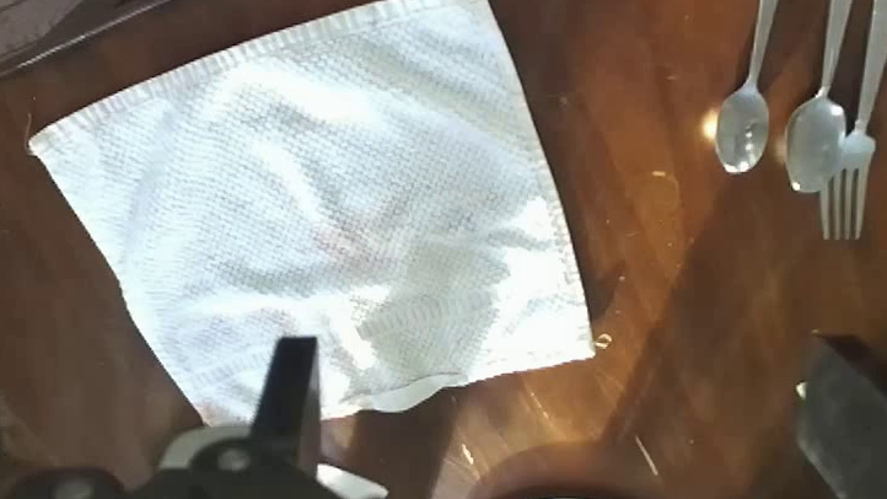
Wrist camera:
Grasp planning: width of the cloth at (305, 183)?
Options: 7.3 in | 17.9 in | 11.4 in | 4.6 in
11.4 in
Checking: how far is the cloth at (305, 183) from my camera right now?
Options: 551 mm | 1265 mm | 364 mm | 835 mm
551 mm
